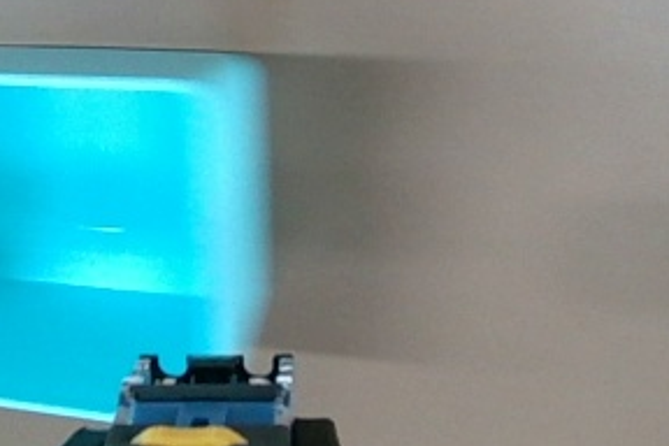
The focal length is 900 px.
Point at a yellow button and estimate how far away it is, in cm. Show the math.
Pixel: (170, 442)
Endpoints: (133, 442), (247, 442)
Size in pixels = 247 - 133 = 114 px
Physical size ~ 1.7 cm
Depth = focal length * physical size / size in pixels = 900 * 1.7 / 114 = 13.4 cm
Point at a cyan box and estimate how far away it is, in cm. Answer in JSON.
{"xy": [5, 224], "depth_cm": 35.3}
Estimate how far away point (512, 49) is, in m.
0.290
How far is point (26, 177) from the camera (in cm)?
34.5
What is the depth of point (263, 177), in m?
0.323
